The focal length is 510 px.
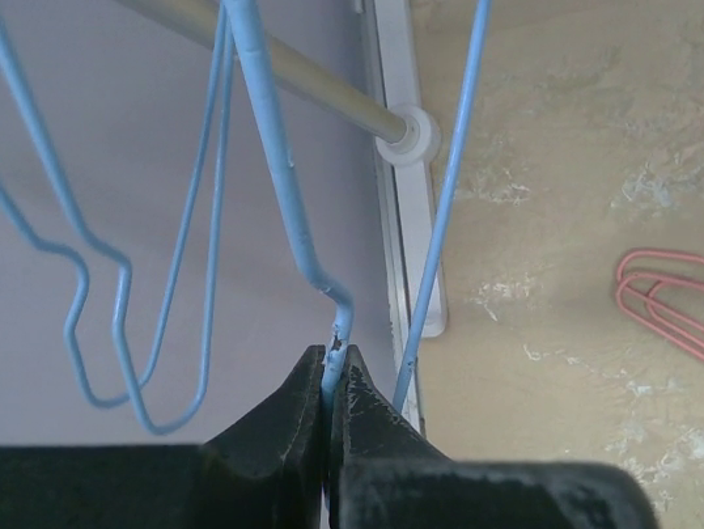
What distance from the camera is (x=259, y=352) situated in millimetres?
362

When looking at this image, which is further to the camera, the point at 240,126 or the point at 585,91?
the point at 585,91

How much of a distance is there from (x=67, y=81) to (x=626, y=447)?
0.47 m

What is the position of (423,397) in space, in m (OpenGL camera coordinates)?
(0.070, -0.131, -0.498)

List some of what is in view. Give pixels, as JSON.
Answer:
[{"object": "gripped hanger", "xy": [271, 136]}]

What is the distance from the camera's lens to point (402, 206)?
48.2 cm

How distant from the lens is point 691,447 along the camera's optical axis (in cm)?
39.6

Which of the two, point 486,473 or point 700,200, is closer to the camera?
point 486,473

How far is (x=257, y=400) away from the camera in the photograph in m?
0.35

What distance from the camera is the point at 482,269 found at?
1.540 ft

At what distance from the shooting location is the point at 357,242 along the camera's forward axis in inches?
19.80

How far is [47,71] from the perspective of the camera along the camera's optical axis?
0.804 feet

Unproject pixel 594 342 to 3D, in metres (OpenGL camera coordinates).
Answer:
(0.207, -0.066, -0.427)

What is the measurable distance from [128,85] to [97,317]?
12.9cm

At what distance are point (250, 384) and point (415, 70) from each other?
12.83 inches

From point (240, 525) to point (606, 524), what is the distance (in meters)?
0.03

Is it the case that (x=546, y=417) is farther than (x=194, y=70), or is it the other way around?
(x=546, y=417)

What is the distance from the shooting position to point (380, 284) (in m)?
0.53
